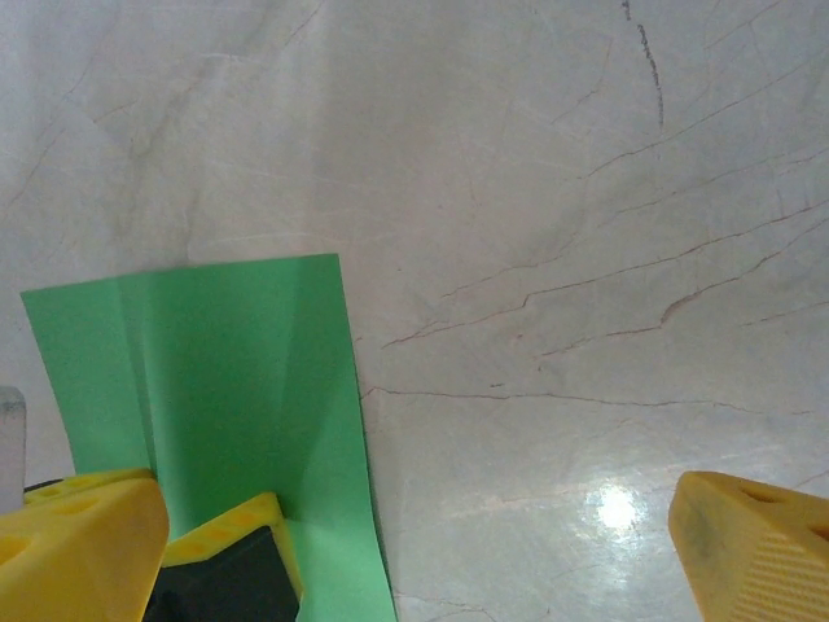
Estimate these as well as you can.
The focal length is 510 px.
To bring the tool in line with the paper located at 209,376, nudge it left.
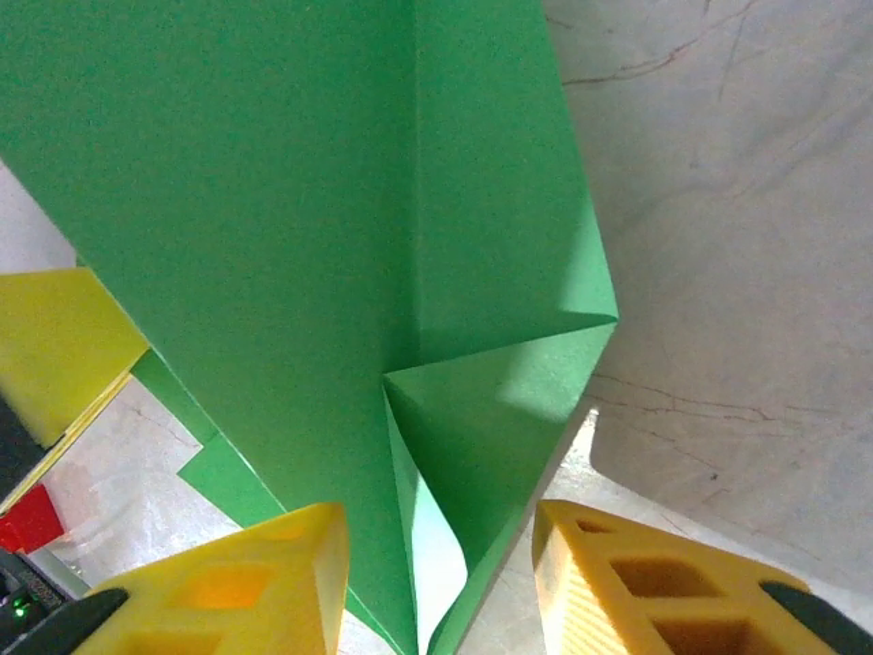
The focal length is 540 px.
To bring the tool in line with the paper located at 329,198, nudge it left.
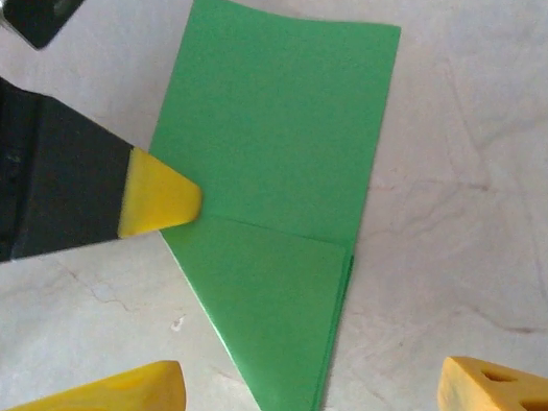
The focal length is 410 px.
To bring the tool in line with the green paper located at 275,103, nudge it left.
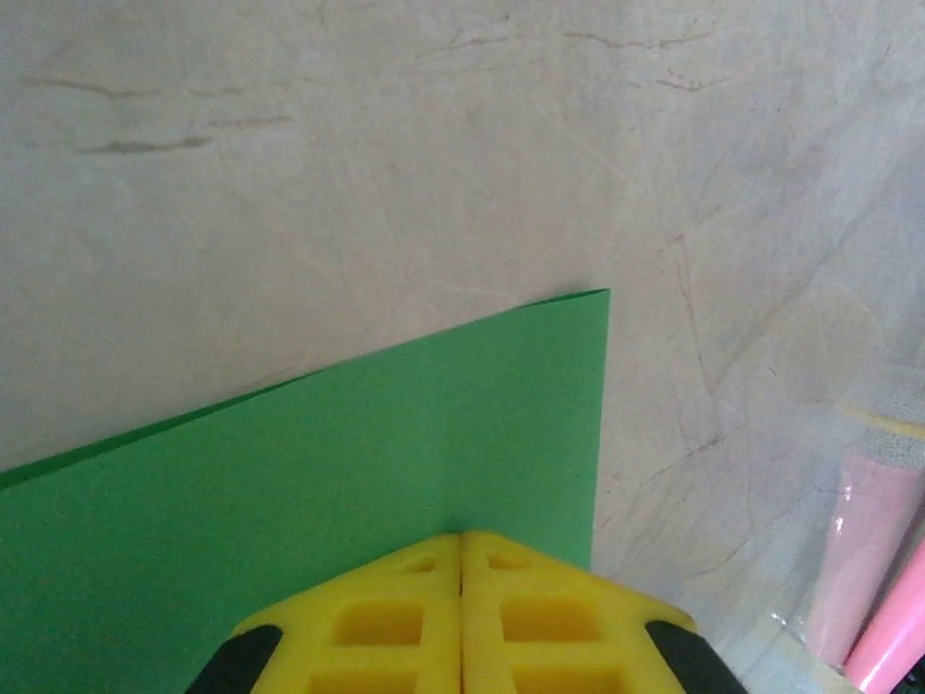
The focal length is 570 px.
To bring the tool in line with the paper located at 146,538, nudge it left.
